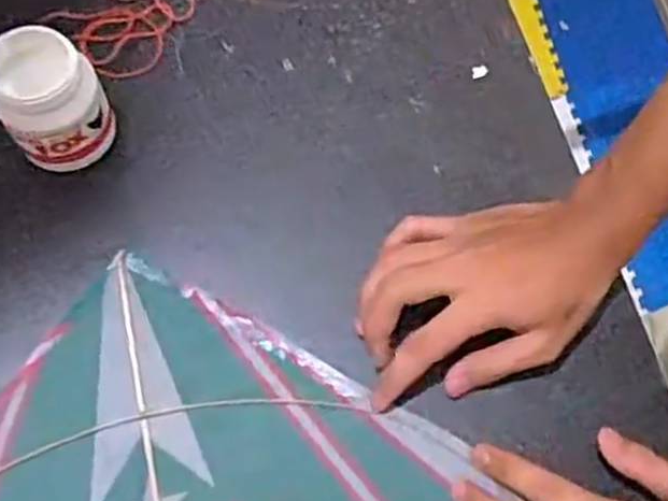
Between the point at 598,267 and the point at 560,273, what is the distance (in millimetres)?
22

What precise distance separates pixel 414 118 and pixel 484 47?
0.071 m

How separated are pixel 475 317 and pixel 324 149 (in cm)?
16.3

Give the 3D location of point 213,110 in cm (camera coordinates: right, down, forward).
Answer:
(-7.9, -9.3, 56.1)

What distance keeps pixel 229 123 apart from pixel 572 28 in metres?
0.998

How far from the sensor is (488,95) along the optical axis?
56.0cm

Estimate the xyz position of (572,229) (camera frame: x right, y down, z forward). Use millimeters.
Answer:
(133, -12, 465)

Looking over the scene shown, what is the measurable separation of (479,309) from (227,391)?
0.492ft

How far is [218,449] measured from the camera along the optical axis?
0.484m

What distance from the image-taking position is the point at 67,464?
0.476 meters

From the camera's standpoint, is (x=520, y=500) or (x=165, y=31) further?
(x=165, y=31)

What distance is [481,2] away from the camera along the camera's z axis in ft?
1.874

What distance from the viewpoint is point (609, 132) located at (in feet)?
4.378

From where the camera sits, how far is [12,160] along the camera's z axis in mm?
534

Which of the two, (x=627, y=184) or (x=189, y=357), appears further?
(x=189, y=357)

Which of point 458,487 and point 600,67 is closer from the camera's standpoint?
point 458,487

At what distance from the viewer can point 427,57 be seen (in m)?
0.567

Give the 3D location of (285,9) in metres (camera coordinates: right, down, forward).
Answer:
(-0.034, -0.167, 0.579)

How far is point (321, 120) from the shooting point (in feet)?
1.832

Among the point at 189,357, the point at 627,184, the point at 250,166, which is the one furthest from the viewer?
the point at 250,166

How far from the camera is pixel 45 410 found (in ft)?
1.590

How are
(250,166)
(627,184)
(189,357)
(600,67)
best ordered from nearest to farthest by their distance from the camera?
(627,184) < (189,357) < (250,166) < (600,67)

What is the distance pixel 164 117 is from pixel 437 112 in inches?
7.10
